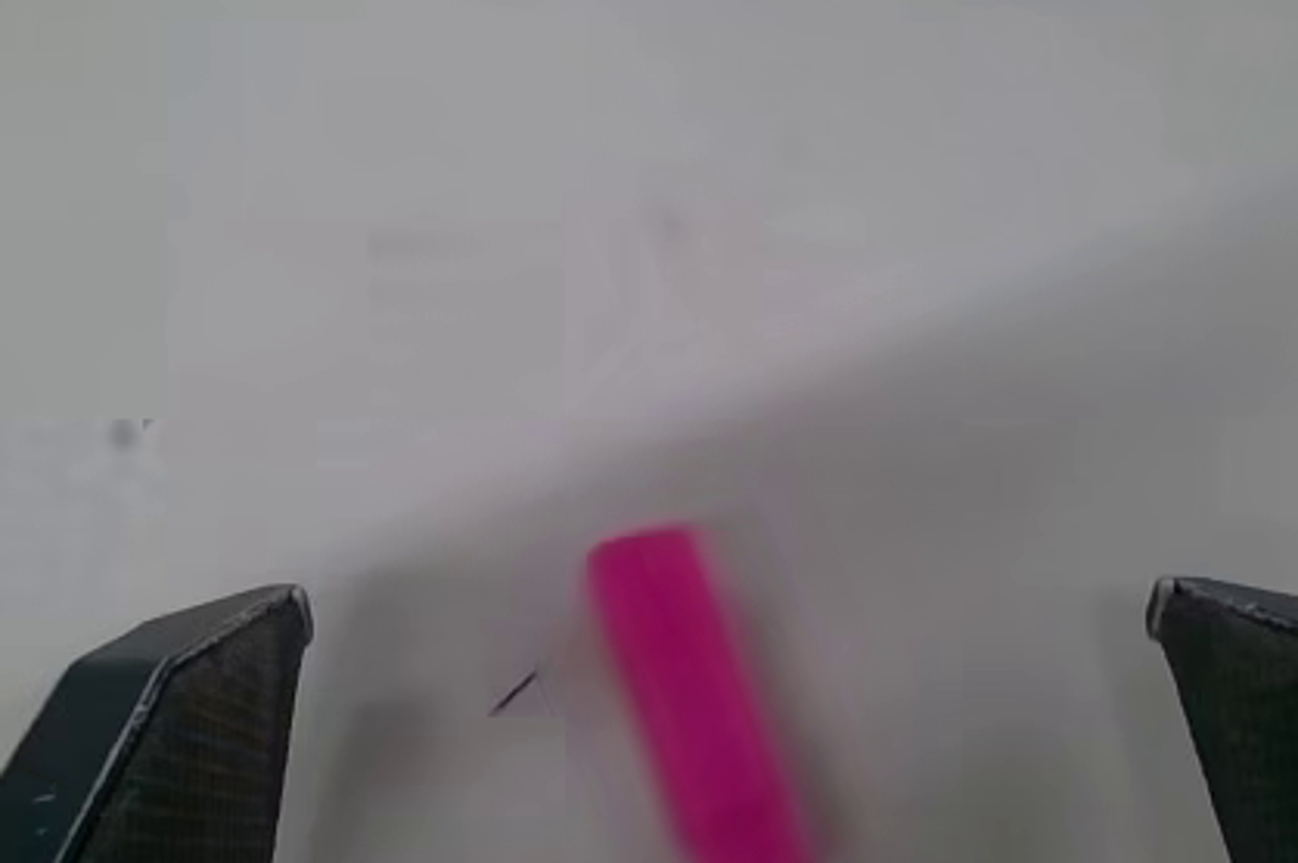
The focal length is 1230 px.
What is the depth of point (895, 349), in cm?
13.0
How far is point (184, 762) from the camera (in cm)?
7.6
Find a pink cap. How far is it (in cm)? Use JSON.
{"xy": [697, 721], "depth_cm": 10.9}
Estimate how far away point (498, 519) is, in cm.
12.4
